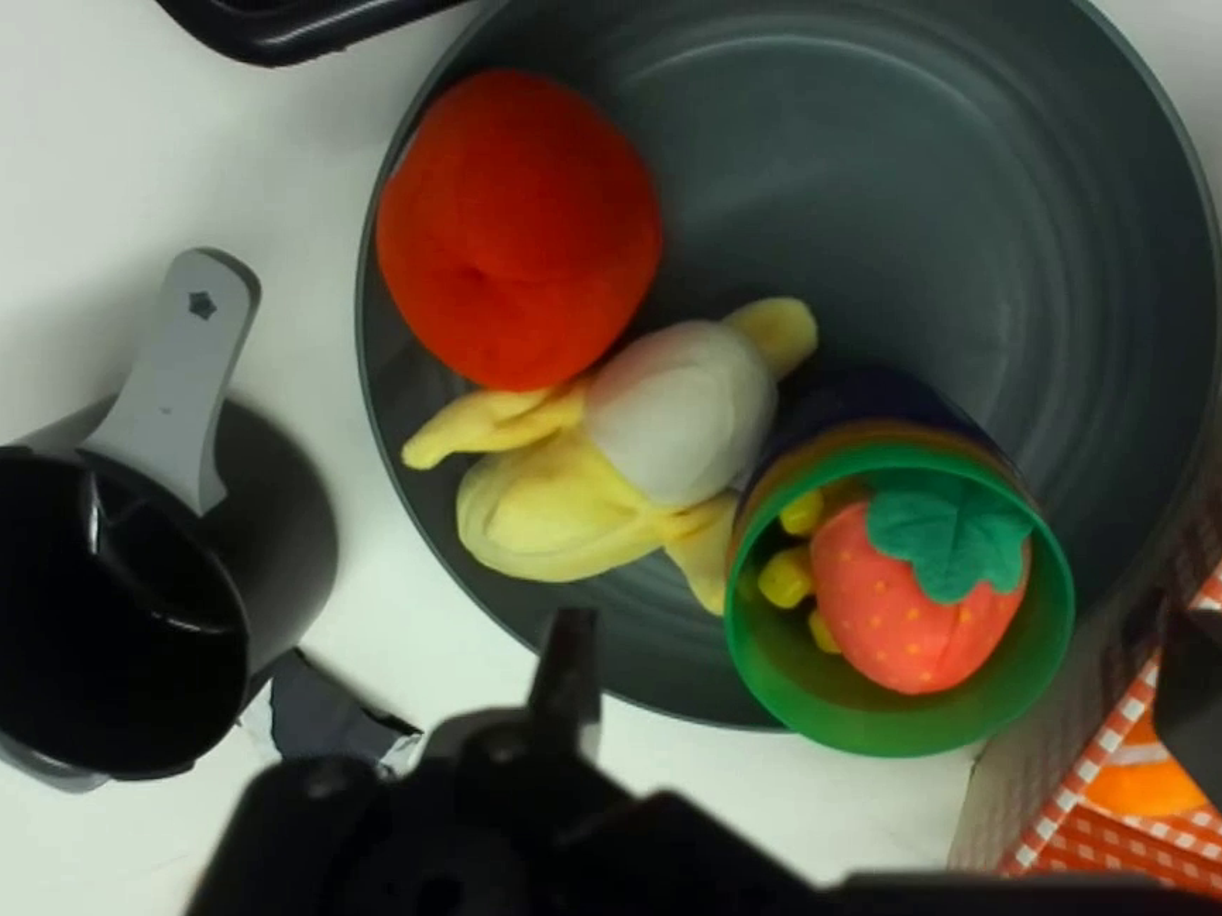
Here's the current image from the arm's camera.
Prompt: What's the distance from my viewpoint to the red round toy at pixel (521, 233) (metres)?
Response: 0.252 metres.

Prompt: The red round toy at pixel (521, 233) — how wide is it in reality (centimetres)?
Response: 7.1 centimetres.

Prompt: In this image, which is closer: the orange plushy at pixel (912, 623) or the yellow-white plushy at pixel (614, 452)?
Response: The orange plushy.

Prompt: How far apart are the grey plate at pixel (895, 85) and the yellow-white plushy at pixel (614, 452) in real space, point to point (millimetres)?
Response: 133 millimetres.

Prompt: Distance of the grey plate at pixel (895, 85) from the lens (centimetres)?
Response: 29.5 centimetres.

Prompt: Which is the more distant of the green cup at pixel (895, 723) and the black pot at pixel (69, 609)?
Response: The black pot.

